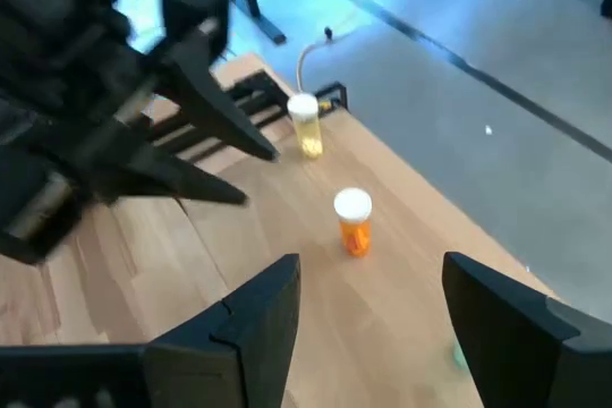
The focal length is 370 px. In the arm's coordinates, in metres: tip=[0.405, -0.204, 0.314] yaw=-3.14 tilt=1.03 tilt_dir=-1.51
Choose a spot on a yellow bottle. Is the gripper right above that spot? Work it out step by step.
Yellow bottle: at (302, 102)
Spot straight below the gripper: (382, 390)
Error right in the image ≈ -0.058 m
Error up in the image ≈ 0.223 m
Image right, in the arm's axes = (cos(yaw), sin(yaw)) = (cos(-3.14), sin(-3.14)) = (-1.000, -0.002)
Image up, in the arm's axes = (-sin(yaw), cos(yaw)) = (0.002, -1.000)
Move = error right × image right + error up × image up = -0.058 × (-1.000, -0.002) + 0.223 × (0.002, -1.000) = (0.058, -0.223) m
New position = tip + move = (0.405, -0.204) + (0.058, -0.223) = (0.463, -0.427) m
Length of the move = √(0.058² + (-0.223)²) = 0.230 m
Lined up (within 0.02 m)? 0.230 ≥ 0.02, so no
